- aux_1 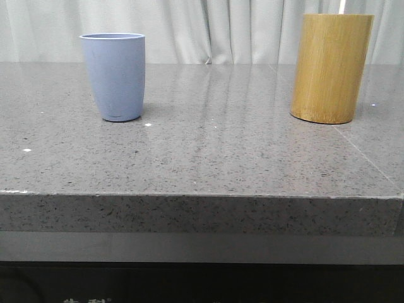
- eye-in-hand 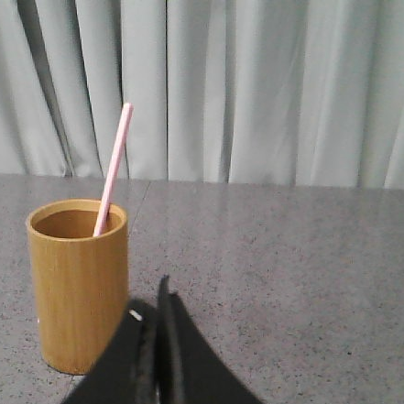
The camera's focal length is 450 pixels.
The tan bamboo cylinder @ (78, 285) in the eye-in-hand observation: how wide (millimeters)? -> 76
